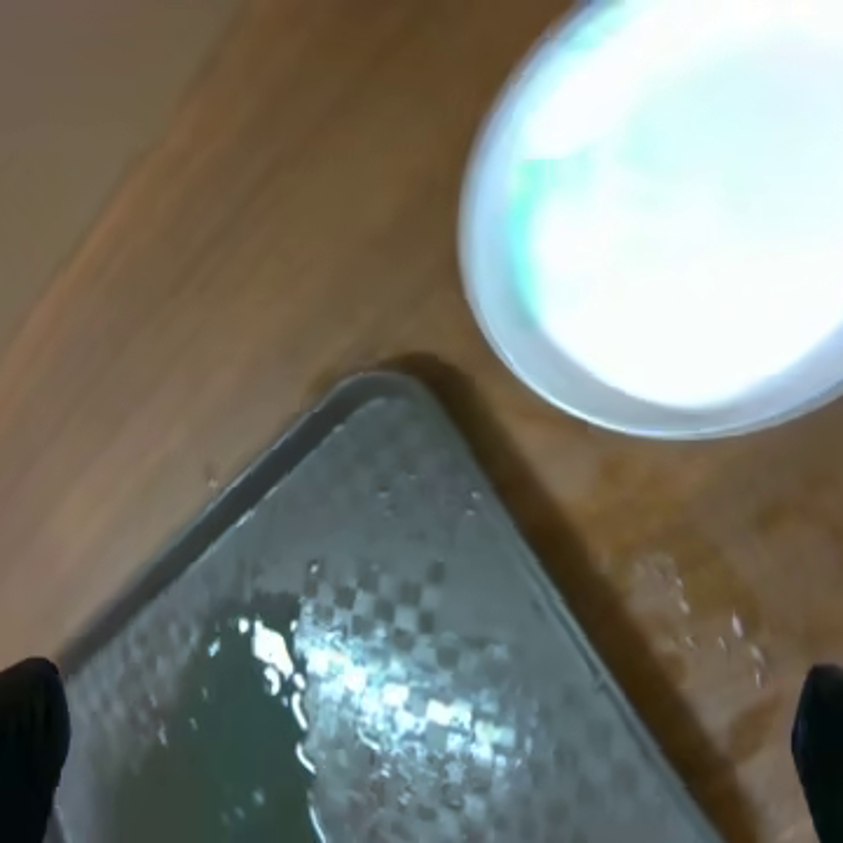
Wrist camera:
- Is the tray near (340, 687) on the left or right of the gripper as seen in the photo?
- Left.
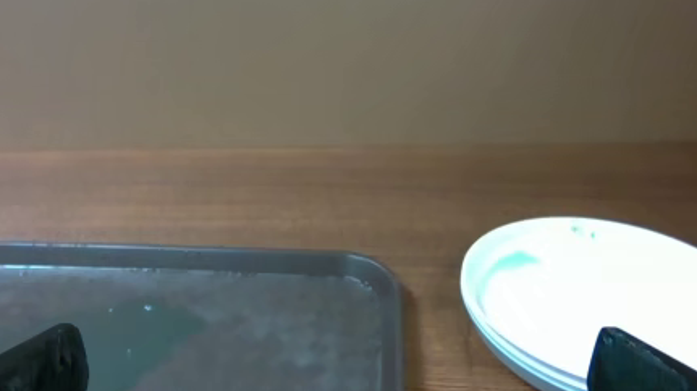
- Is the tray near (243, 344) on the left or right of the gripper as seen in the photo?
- Left.
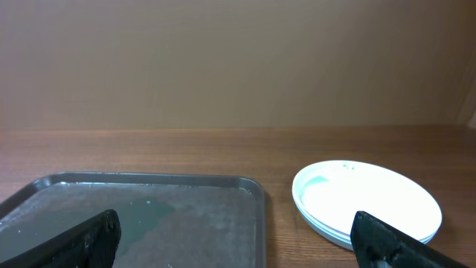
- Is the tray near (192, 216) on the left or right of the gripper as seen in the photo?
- Left.
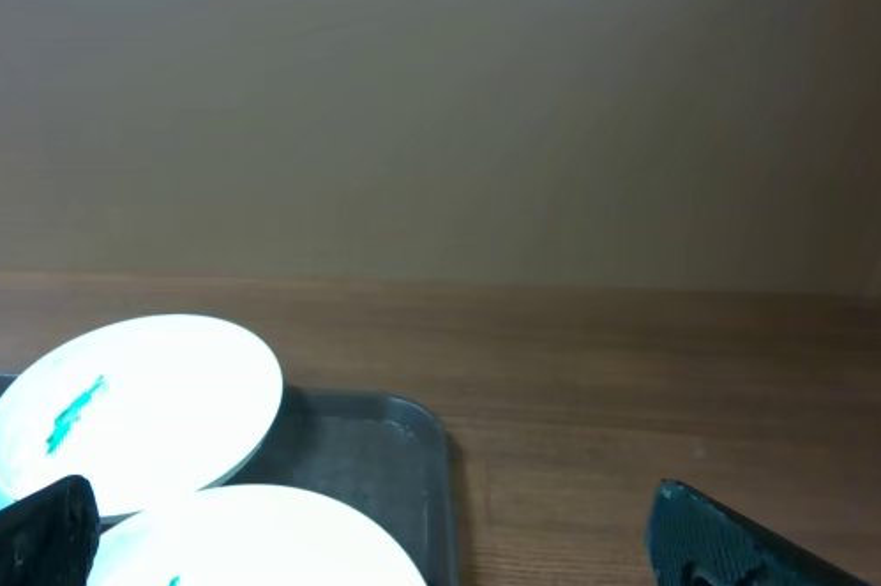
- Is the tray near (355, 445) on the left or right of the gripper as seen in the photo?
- Left.
